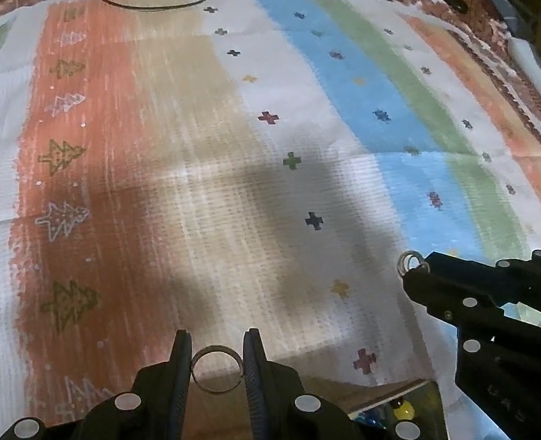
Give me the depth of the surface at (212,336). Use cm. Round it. The surface at (212,336) sits about 20 cm away.
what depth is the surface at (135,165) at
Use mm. Close to 247 mm.
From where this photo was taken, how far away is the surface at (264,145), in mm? Looks like 286 mm.
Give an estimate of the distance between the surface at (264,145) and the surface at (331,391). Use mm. About 204 mm apart.
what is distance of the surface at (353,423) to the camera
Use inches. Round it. 3 in or so.
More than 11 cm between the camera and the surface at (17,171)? yes
